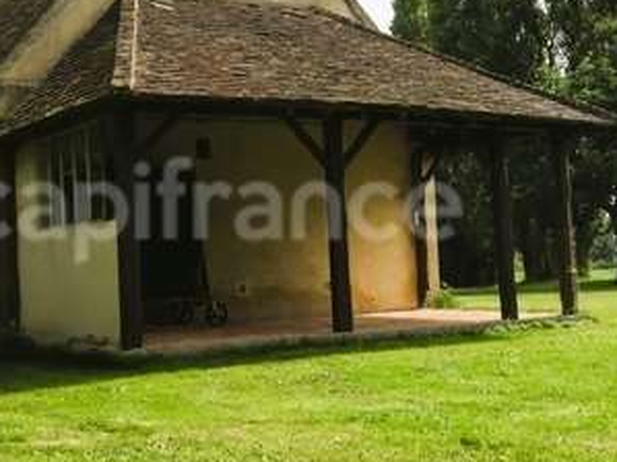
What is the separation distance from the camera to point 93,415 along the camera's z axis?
702 cm

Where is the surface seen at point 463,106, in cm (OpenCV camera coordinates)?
(166, -136, 1131)

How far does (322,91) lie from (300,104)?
1.55 feet

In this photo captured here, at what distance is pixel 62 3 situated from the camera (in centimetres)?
1203

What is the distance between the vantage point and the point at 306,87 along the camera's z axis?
34.6ft

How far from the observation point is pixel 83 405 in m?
7.50

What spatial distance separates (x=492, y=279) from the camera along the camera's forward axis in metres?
32.7

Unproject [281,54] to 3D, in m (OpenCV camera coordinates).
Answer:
(-0.30, -1.99, 11.51)

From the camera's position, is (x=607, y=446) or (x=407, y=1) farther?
(x=407, y=1)

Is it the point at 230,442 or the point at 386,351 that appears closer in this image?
the point at 230,442

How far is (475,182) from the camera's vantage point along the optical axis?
32.8m

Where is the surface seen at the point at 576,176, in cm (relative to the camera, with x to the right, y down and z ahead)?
(665, -141, 2655)

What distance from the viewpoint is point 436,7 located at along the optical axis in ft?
97.2

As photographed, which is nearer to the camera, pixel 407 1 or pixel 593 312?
pixel 593 312

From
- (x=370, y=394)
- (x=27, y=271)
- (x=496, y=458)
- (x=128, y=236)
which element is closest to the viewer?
(x=496, y=458)

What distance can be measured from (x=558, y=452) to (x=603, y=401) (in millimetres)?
1717

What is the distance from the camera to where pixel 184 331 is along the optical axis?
11.9 m

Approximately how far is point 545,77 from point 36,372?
18.8 meters

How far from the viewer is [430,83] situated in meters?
11.9

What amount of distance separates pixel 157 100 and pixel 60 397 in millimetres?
2846

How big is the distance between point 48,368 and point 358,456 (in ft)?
17.2

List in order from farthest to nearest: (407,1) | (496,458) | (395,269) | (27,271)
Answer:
1. (407,1)
2. (395,269)
3. (27,271)
4. (496,458)

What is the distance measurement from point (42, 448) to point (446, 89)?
7.24 m
